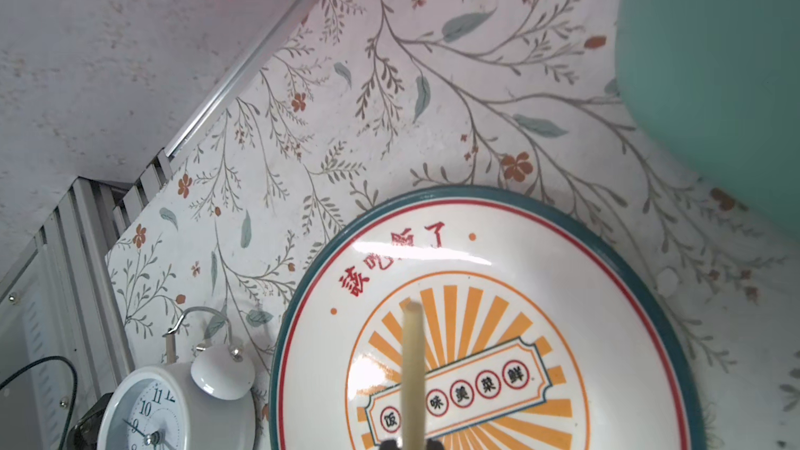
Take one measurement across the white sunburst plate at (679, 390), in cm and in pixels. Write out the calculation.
True size ≈ 20.0 cm
Edges: (270, 385), (695, 385)
Size in the image = 695 - 270 = 425 px
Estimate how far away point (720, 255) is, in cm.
15.0
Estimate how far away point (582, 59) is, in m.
0.182
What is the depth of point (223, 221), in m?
0.272
